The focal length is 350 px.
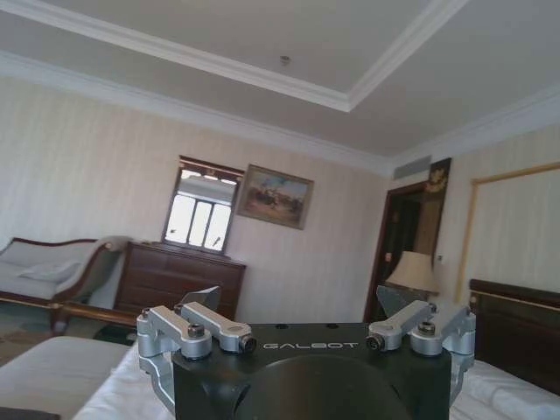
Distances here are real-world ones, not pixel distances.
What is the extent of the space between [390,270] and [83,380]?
327.2cm

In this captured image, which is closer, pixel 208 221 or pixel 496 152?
pixel 496 152

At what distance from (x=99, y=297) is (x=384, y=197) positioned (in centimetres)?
337.6

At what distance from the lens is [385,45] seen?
2359 mm

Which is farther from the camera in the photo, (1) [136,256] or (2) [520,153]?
(1) [136,256]

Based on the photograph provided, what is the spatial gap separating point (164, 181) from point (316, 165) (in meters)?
1.731

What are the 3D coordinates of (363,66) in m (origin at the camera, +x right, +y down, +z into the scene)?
(0.643, -1.146, 2.674)

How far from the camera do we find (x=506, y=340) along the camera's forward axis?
2170mm

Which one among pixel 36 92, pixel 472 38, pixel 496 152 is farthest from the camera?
pixel 36 92

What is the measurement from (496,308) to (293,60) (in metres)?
2.358

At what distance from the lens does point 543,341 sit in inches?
76.54

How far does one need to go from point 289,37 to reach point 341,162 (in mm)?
1905

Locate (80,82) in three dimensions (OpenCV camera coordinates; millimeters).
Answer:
(-2119, -1386, 3609)

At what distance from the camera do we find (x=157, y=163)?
3.733 meters

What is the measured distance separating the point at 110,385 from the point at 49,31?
10.099ft

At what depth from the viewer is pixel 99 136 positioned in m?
3.630

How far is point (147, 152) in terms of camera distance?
3718 millimetres

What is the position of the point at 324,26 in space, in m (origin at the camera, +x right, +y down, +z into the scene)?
(0.288, -1.251, 2.288)

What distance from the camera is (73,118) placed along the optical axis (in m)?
3.587

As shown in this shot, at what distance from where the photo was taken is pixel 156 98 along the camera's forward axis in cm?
374.9

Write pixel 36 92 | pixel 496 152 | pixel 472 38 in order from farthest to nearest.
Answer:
pixel 36 92
pixel 496 152
pixel 472 38

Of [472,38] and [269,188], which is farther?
[269,188]

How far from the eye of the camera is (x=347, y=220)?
4117mm
